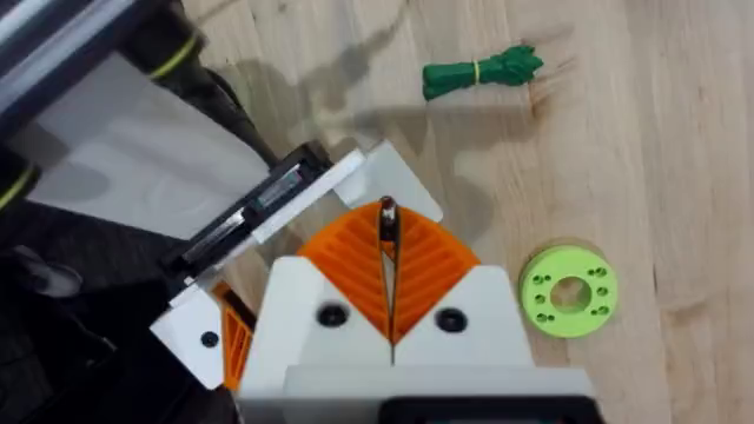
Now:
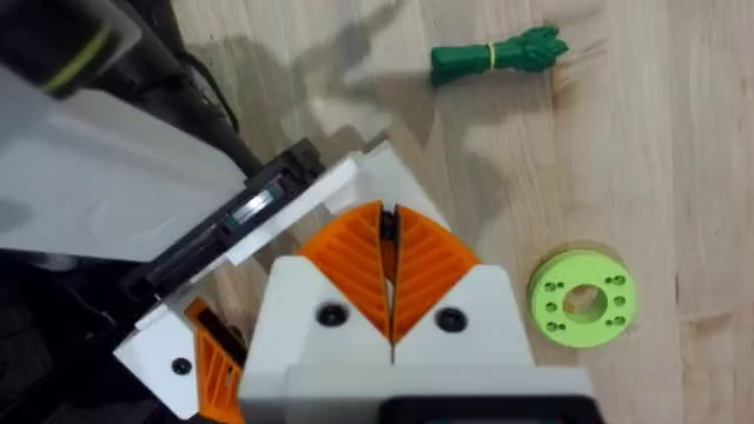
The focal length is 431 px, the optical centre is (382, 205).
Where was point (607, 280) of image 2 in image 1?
[590, 273]
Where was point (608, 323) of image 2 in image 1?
[593, 313]
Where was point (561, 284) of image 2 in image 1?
[548, 277]
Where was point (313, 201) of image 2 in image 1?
[328, 188]
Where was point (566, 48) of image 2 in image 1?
[541, 64]
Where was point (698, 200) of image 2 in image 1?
[668, 197]
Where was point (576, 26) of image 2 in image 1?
[550, 44]
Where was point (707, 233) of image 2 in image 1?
[679, 227]
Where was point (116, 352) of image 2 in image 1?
[152, 328]
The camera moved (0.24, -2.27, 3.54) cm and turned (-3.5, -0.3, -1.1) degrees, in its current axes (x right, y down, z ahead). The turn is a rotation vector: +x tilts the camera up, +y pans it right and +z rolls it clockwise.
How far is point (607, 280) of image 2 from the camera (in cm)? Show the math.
In image 1: (590, 273)
Lens distortion: small
Without the rotation = (590, 273) rotated by (3.5, 0.3, 1.1) degrees = (590, 250)
Disparity in y = 250 − 280 = -30 px
Pixels from centre = 250 − 205 = 45 px
Depth = (focal length × move down − pixels from centre × move ahead) ÷ disparity = (431 × (-2.27) − 45 × 3.54) ÷ (-30) = (-978.37 − 159.3) ÷ (-30) = -1137.67 ÷ (-30) = 37.9 cm
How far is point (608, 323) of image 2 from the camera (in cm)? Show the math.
In image 1: (593, 313)
Lens distortion: small
Without the rotation = (593, 313) rotated by (3.5, 0.3, 1.1) degrees = (591, 290)
Disparity in y = 290 − 323 = -33 px
Pixels from centre = 290 − 205 = 85 px
Depth = (focal length × move down − pixels from centre × move ahead) ÷ disparity = (431 × (-2.27) − 85 × 3.54) ÷ (-33) = (-978.37 − 300.9) ÷ (-33) = -1279.27 ÷ (-33) = 38.8 cm
